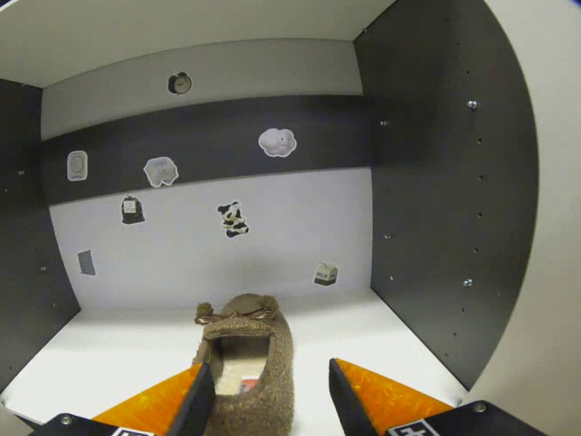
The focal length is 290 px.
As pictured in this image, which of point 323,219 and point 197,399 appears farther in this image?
point 323,219

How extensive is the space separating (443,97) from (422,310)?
0.853 feet

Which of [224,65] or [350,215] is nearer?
[224,65]

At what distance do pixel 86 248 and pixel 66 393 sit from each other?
255 mm

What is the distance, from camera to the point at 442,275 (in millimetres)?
256

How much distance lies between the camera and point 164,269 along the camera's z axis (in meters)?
0.388

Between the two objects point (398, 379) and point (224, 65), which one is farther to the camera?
point (224, 65)

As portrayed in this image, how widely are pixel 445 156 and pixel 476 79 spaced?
0.091m

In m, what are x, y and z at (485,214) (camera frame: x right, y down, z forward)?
(0.158, -0.006, 0.190)

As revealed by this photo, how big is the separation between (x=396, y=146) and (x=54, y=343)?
1.911 ft

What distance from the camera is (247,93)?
0.351 metres

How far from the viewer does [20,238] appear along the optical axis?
10.42 inches

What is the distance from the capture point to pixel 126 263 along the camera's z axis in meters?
0.375

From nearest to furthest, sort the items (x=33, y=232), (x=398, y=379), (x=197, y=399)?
(x=197, y=399)
(x=398, y=379)
(x=33, y=232)

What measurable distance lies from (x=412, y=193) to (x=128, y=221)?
0.378 meters

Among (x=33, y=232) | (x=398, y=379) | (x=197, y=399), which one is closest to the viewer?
(x=197, y=399)

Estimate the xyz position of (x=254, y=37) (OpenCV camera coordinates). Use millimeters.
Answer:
(-42, -287, 319)

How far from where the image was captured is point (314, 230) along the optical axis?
16.24 inches

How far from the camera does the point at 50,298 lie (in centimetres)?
30.9

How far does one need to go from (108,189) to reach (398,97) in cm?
40.7

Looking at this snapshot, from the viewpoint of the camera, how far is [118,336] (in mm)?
326

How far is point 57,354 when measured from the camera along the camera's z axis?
0.257 meters

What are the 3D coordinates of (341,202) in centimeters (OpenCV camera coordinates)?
(7.5, -2.6, 40.9)
